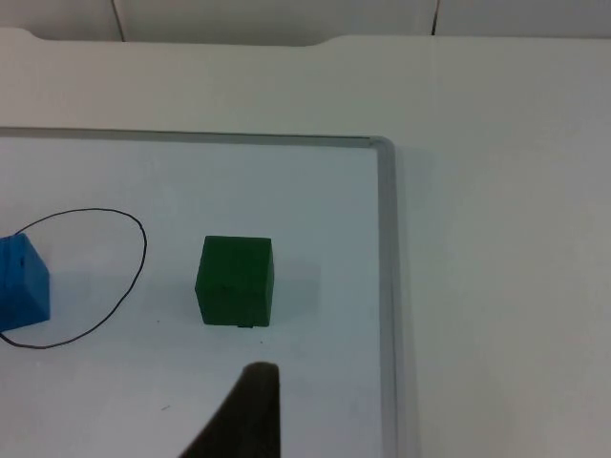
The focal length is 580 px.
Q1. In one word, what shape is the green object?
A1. Cube

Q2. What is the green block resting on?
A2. A white board with a grey border

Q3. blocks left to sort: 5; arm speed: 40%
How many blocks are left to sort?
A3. 5 blocks

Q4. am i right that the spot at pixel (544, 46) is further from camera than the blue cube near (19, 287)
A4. yes

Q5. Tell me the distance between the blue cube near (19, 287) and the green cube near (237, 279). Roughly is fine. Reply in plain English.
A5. Around 152 mm, point to point.

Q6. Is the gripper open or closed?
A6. It's not clear, because only a blurry dark part shows at the bottom edge.

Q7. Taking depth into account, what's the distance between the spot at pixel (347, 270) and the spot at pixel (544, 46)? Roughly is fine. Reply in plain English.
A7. My estimate is 412 mm.

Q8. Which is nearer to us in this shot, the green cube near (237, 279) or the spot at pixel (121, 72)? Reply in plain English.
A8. The green cube near (237, 279) is in front.

